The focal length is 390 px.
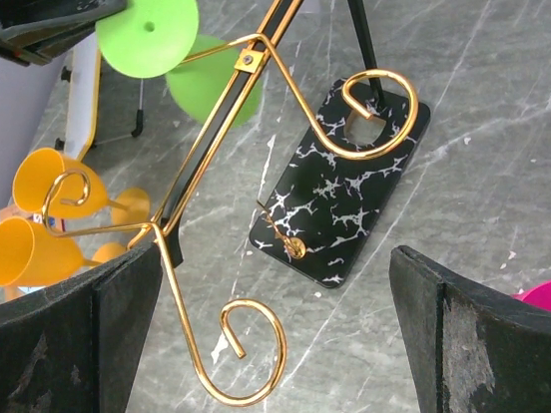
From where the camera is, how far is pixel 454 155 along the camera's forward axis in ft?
1.561

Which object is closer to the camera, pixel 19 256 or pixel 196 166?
pixel 196 166

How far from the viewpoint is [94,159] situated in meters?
0.694

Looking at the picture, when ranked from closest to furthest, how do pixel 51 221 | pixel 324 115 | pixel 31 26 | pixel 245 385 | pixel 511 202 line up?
pixel 31 26 → pixel 511 202 → pixel 245 385 → pixel 324 115 → pixel 51 221

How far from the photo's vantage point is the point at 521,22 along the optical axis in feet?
1.601

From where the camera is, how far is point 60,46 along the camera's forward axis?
0.950ft

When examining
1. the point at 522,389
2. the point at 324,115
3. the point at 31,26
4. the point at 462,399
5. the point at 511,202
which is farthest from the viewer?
the point at 324,115

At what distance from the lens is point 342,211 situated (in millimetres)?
489

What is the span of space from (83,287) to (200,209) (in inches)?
19.58

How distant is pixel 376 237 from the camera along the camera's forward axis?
0.484 metres

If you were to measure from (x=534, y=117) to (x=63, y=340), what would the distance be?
0.530 m

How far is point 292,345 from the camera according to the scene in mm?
487

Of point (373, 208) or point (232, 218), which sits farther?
point (232, 218)

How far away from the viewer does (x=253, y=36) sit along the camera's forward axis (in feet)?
0.881

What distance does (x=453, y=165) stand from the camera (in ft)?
1.552

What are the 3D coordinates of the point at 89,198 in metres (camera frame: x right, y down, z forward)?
(-0.241, -0.011, 0.515)

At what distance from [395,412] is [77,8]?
0.476 meters

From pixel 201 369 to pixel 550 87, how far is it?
1.640 ft

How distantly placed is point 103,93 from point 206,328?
18.81 inches

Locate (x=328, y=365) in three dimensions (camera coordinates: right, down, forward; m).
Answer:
(0.064, 0.190, 0.466)

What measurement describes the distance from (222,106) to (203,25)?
492mm

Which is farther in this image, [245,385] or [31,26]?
[245,385]

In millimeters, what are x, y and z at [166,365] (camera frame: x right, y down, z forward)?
(-150, 218, 543)
